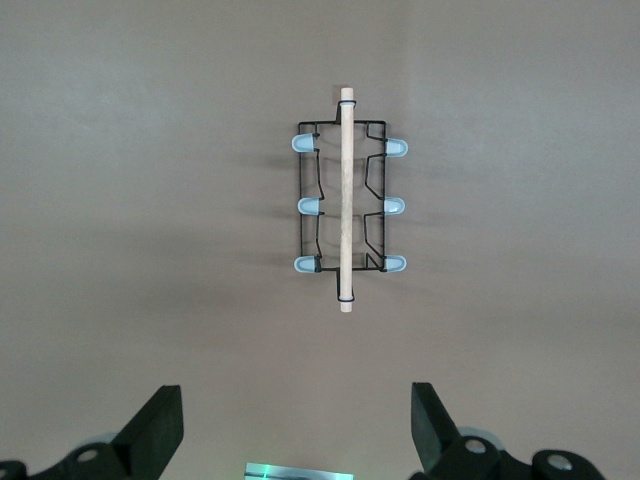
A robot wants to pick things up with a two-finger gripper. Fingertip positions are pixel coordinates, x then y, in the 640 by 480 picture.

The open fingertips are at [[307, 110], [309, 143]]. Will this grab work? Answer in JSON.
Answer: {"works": false, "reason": "finger_hits_object"}

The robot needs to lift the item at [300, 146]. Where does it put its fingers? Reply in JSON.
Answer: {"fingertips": [[303, 127], [305, 161]]}

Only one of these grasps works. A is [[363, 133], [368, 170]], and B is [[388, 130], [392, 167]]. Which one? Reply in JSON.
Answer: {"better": "B", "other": "misses"}

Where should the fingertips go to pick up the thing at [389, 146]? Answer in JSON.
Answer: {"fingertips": [[390, 165], [391, 132]]}

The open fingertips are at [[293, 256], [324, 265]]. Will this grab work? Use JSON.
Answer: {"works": false, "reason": "blocked"}

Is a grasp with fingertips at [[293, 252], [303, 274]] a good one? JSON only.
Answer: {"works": true}

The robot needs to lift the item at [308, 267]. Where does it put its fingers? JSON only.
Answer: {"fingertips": [[307, 274], [310, 247]]}

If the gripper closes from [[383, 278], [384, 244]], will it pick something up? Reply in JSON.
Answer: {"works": true}

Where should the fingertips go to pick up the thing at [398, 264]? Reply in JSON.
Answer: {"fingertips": [[392, 249], [393, 273]]}

